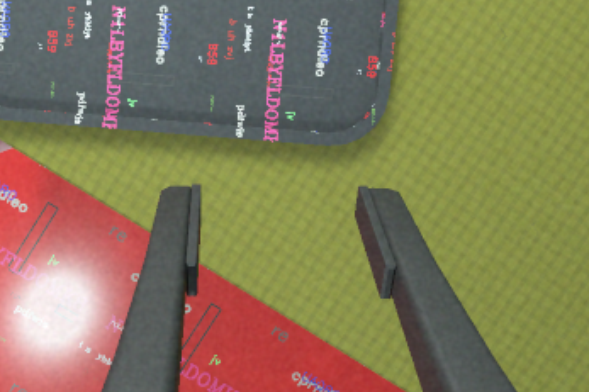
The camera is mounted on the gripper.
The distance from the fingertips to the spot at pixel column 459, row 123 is 317 mm.
